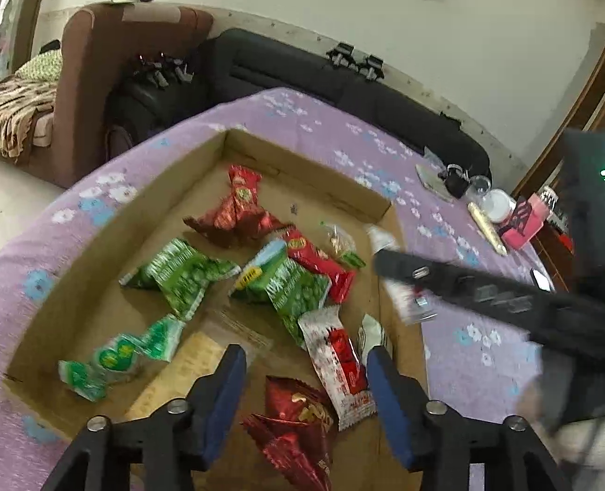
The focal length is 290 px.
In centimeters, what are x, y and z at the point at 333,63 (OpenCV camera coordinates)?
(16.4, -102.6, 136.6)

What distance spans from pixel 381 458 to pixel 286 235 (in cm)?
17.4

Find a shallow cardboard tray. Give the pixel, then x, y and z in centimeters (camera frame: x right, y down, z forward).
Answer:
(91,253), at (-11.6, 0.1, 12.7)

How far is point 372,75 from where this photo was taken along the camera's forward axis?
4.565 ft

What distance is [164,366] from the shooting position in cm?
12.5

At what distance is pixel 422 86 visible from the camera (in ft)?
4.843

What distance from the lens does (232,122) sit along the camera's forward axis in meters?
0.380

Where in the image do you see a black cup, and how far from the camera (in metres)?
[455,181], 0.610 metres

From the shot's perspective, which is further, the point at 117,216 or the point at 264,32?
the point at 264,32

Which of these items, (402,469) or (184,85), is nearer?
(402,469)

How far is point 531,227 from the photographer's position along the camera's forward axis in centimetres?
53.9

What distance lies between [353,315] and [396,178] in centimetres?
37.0

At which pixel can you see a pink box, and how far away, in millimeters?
(528,221), 536 millimeters

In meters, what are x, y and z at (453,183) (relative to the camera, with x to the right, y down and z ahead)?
(0.363, -0.160, 0.615)

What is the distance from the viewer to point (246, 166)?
309 millimetres

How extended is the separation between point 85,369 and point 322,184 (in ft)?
0.913

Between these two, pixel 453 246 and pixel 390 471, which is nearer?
pixel 390 471

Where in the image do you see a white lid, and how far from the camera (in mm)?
(495, 204), 606 mm

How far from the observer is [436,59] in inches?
53.11

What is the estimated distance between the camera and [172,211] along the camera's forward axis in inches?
8.45

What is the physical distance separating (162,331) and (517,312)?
0.153 metres
